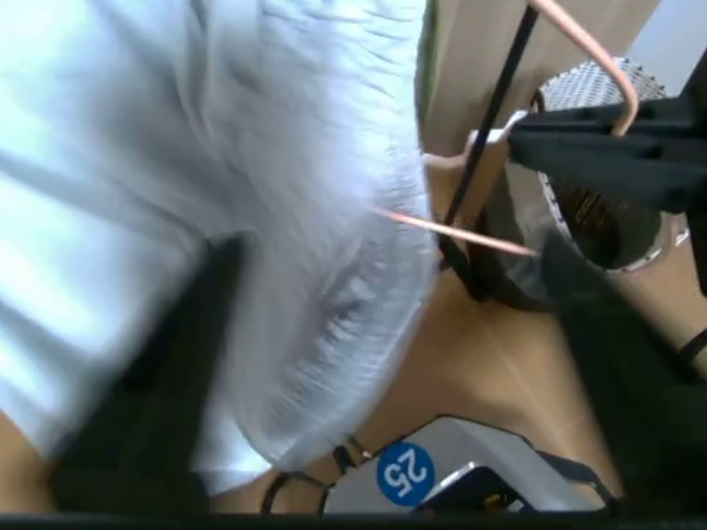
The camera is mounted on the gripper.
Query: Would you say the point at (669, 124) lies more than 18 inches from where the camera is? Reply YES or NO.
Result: NO.
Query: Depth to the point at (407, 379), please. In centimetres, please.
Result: 113.5 centimetres.
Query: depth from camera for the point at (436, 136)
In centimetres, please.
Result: Roughly 127.3 centimetres from the viewpoint.
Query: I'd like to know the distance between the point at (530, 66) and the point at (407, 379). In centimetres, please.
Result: ~84.1 centimetres
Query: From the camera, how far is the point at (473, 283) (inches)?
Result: 48.5 inches.
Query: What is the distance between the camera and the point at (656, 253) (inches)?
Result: Roughly 36.4 inches.
